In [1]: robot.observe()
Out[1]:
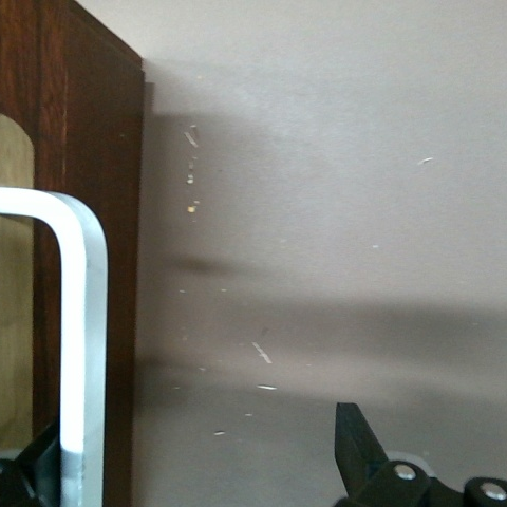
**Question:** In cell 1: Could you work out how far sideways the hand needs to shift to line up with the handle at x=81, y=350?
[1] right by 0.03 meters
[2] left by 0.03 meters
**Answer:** 2

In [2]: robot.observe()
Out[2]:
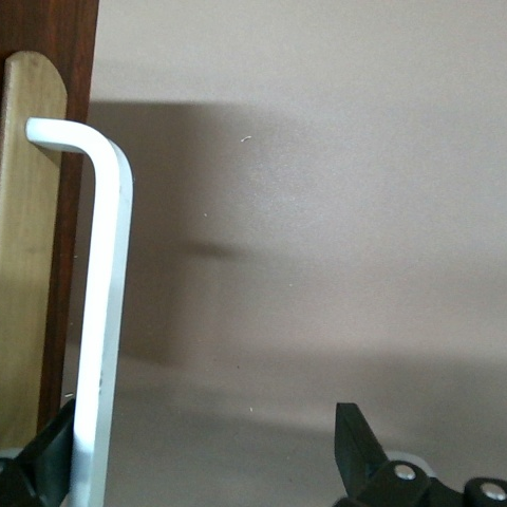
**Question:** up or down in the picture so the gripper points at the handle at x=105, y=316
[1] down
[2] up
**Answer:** 2

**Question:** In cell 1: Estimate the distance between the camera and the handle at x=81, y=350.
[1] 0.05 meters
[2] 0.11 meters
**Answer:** 2

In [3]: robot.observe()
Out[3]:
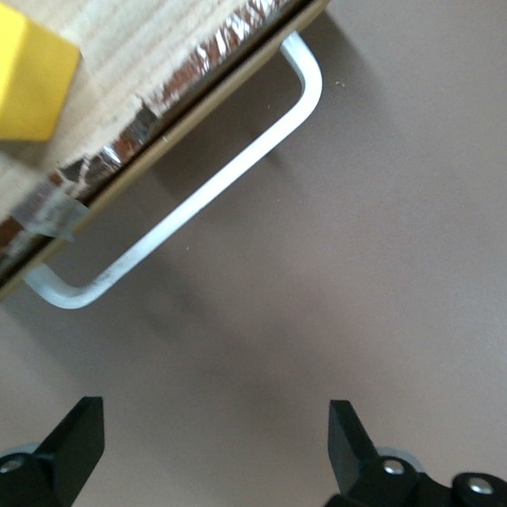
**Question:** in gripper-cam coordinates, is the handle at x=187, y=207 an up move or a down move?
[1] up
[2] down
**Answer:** 1

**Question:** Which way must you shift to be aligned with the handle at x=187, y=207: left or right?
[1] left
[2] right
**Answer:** 1

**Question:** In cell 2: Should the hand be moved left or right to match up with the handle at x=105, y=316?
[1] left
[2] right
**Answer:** 1

